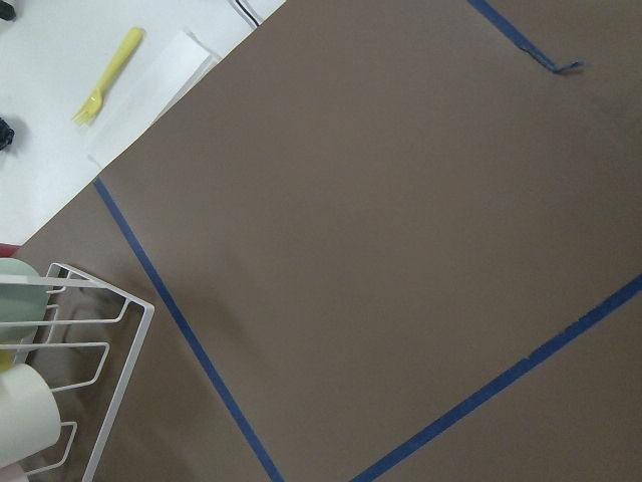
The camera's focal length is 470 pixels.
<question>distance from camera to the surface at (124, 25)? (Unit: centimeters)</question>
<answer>64</answer>
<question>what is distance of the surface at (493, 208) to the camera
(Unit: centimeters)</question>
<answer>39</answer>
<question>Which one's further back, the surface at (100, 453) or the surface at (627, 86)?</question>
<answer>surface at (100, 453)</answer>
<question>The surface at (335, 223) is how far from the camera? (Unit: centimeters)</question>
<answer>42</answer>
